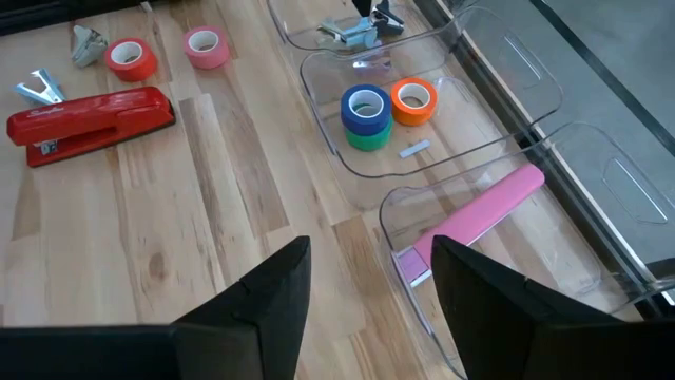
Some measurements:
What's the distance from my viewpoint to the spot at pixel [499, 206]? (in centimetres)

Close to 33.7 centimetres.

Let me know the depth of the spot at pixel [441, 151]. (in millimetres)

I'd estimate 451 millimetres.

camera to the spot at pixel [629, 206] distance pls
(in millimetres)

Looks like 338 millimetres.

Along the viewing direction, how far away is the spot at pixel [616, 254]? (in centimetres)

Roughly 37.3 centimetres from the viewpoint.

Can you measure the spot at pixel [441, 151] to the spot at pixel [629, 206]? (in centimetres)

It's about 20.3 centimetres.

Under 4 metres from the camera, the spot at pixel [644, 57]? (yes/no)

yes

